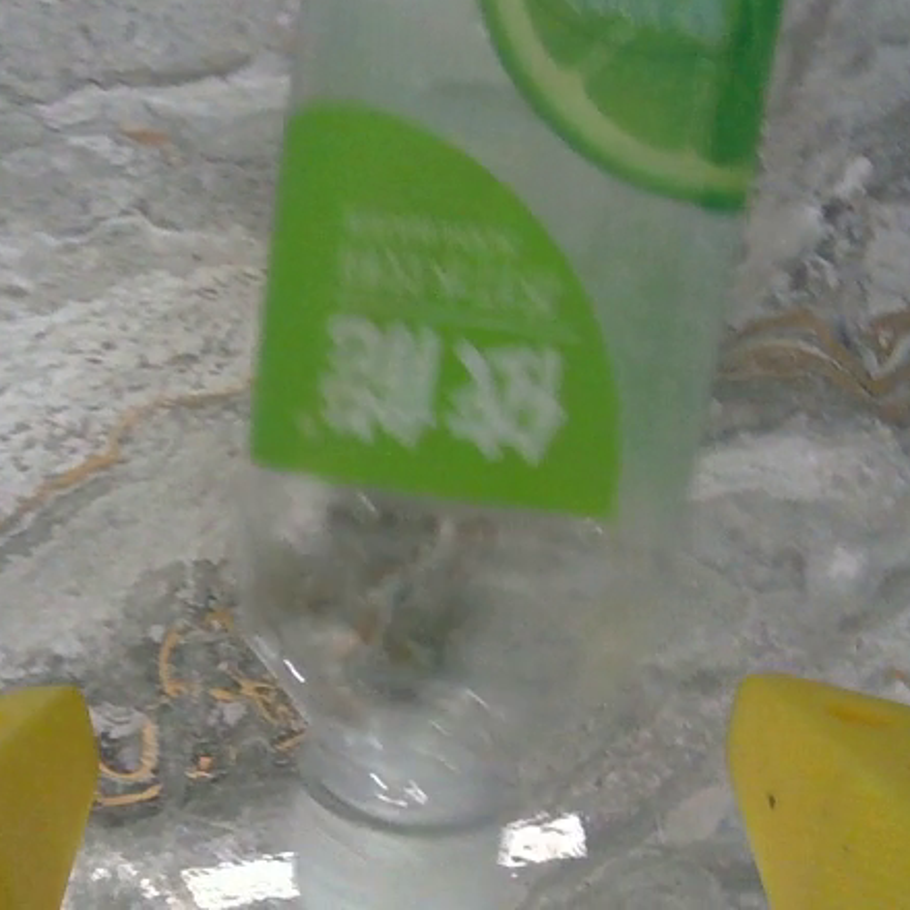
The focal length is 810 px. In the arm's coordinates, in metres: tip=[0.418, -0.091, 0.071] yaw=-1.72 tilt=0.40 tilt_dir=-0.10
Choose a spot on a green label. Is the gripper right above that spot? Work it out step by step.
Green label: pixel (462, 393)
Spot straight below the gripper: (415, 594)
Offset right in the image ≈ 0.007 m
Offset up in the image ≈ 0.037 m
Image right, in the arm's axes = (cos(yaw), sin(yaw)) = (cos(-1.72), sin(-1.72)) = (-0.149, -0.989)
Image up, in the arm's axes = (-sin(yaw), cos(yaw)) = (0.989, -0.149)
Move = offset right * image right + offset up * image up = 0.007 * (-0.149, -0.989) + 0.037 * (0.989, -0.149) = (0.036, -0.012) m
New position = tip + move = (0.418, -0.091) + (0.036, -0.012) = (0.454, -0.103) m
Length of the move = sqrt(0.036^2 + (-0.012)^2) = 0.038 m
Lined up (within 0.02 m)? 0.038 >= 0.02, so no
